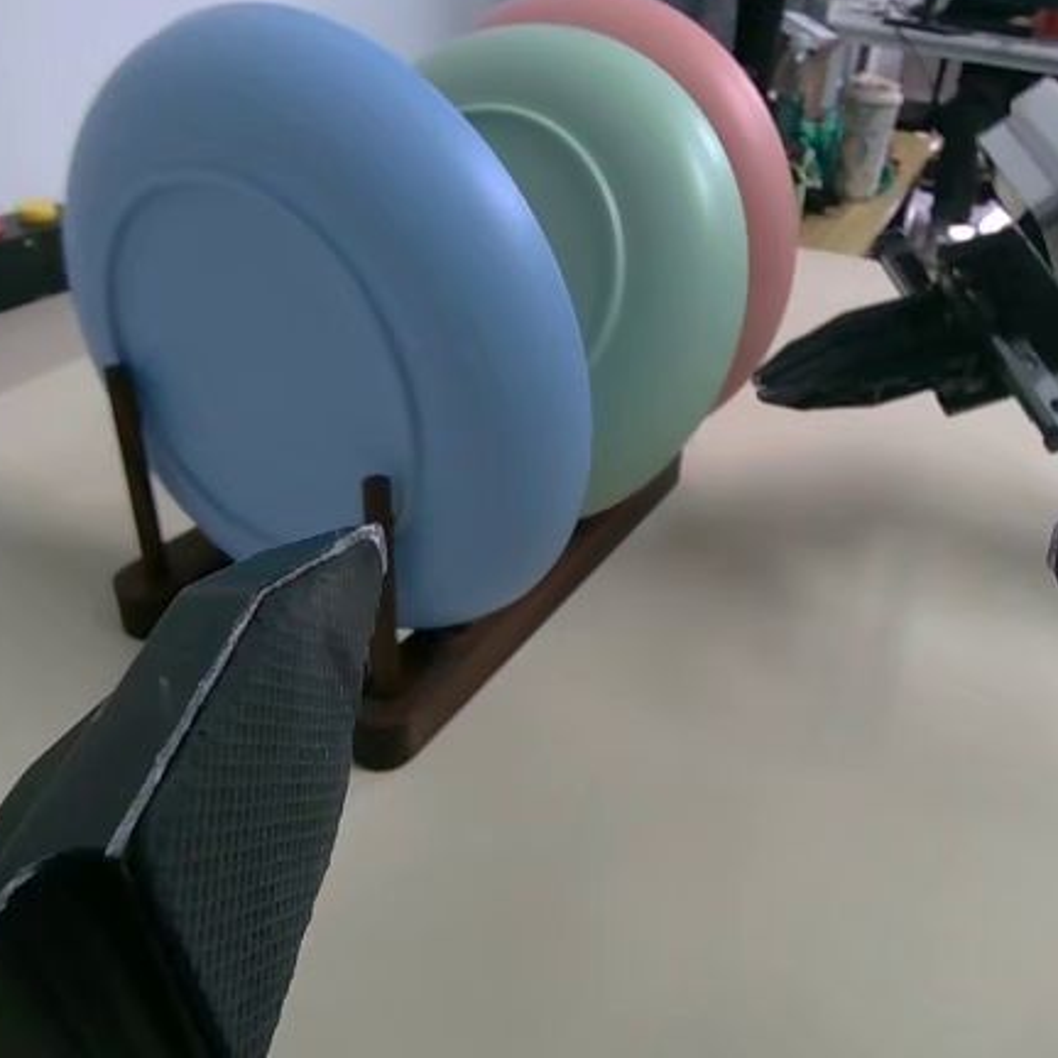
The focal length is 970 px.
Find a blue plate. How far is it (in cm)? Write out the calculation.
Pixel: (317, 273)
Edges: (170, 28), (491, 609)
Size in pixels = √((491 - 170)² + (609 - 28)²) = 664 px
Actual size ≈ 16.7 cm
Depth = focal length · actual size / size in pixels = 970 · 16.7 / 664 = 24.4 cm
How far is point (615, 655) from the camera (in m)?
0.32
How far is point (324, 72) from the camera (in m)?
0.21
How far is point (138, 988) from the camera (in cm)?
5.9
